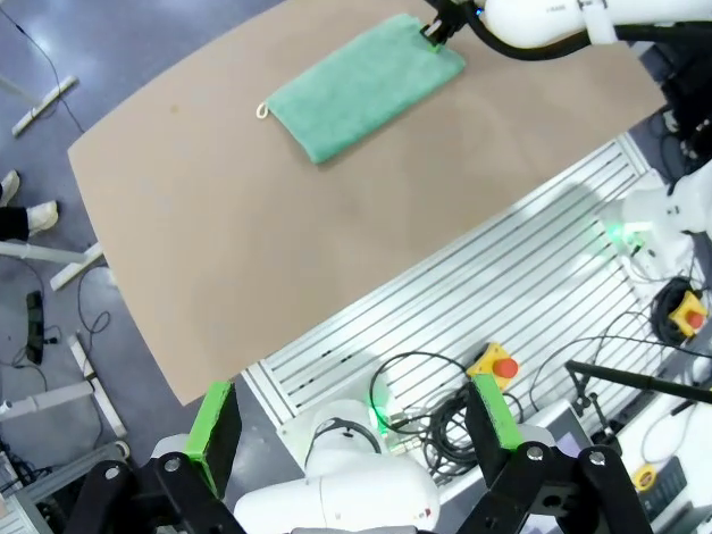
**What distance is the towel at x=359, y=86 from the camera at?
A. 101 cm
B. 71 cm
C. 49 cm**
B

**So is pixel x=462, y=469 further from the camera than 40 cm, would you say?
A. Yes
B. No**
A

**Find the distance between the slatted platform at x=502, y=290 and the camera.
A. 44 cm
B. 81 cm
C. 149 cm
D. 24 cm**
B

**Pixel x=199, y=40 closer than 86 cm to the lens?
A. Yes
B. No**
B

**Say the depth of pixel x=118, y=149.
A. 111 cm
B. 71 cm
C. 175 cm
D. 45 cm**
B

